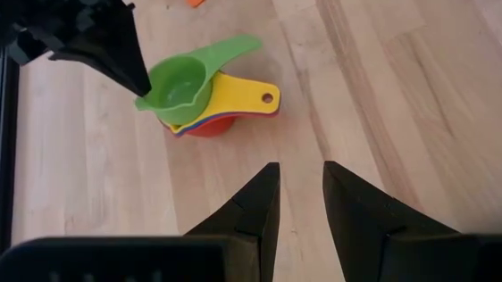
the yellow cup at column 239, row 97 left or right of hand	left
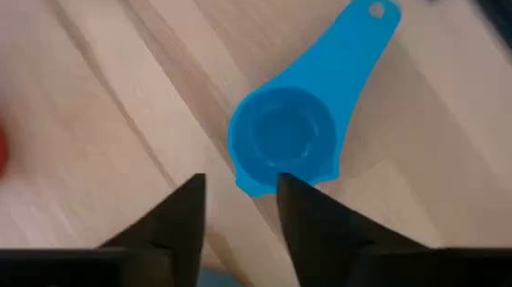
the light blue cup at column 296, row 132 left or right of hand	right
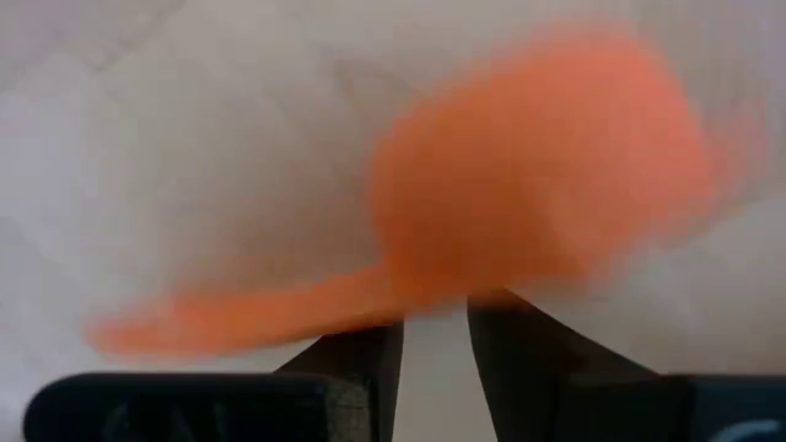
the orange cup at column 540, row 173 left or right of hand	right
